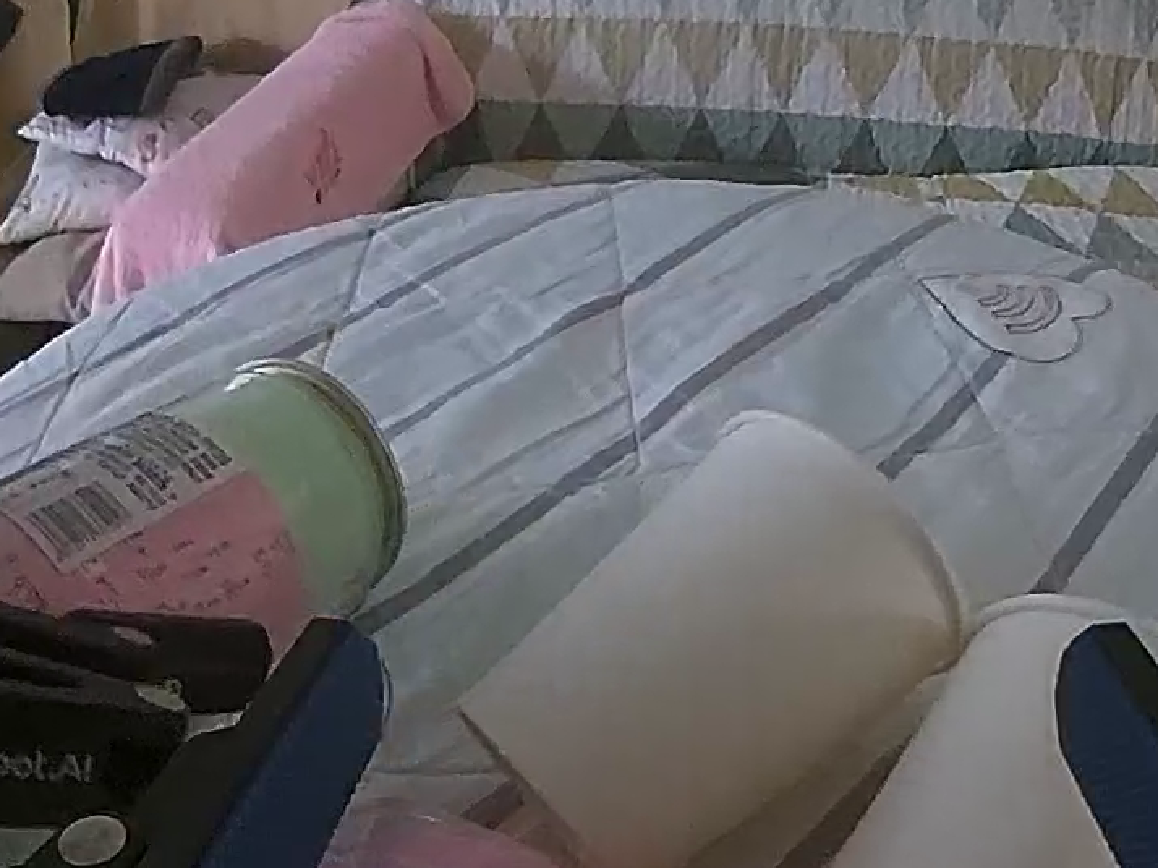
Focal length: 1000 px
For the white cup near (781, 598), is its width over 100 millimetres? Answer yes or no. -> No.
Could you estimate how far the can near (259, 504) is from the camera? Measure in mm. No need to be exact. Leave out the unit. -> 190
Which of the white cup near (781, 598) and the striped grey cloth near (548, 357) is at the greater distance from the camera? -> striped grey cloth
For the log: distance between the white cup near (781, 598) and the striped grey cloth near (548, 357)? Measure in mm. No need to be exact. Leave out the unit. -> 176
